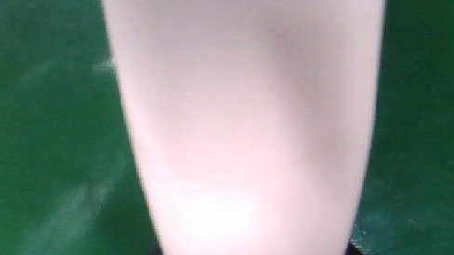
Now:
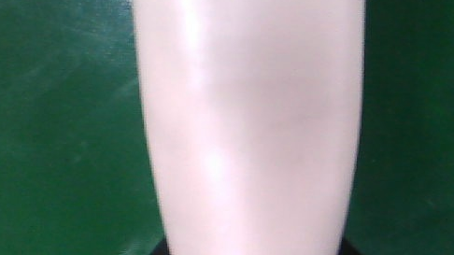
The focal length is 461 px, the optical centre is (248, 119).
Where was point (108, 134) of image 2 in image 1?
[16, 126]
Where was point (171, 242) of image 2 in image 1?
moved
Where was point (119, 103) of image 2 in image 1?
[26, 88]
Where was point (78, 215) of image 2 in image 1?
out of view
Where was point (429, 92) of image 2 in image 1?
[422, 90]
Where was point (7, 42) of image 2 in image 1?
out of view
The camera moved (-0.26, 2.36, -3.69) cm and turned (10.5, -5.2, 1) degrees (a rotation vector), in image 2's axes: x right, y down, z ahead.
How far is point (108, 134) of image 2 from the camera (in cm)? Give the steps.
In image 1: (16, 126)
Lens distortion: small
Corrected for the turn = (16, 126) rotated by (-10.5, 5.2, -1) degrees = (63, 213)
Parallax in y = 213 - 134 = 79 px
Pixels from centre = 213 - 119 = 94 px
Depth = (focal length * move down - pixels from centre * move ahead) / parallax = (461 * 2.36 - 94 * (-3.69)) / 79 = (1087.96 - (-346.86)) / 79 = 1434.82 / 79 = 18.2 cm
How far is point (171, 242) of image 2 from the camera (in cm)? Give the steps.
In image 1: it moved, so can't triangulate
Estimated depth ~ 8.5 cm
